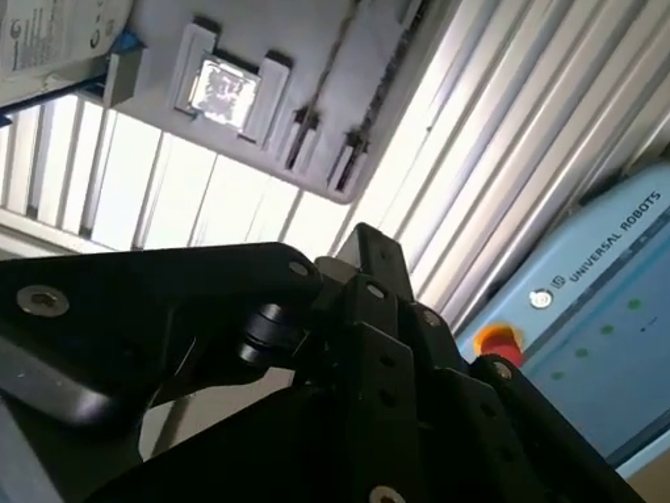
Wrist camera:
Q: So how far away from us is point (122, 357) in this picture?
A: Roughly 0.072 m from the viewpoint.
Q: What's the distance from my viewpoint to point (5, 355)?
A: It's roughly 0.067 m from the lens.
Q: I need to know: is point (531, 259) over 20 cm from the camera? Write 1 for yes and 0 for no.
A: 1
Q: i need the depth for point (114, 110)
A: The camera is 0.356 m from point (114, 110).
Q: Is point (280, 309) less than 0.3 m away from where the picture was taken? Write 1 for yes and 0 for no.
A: 1
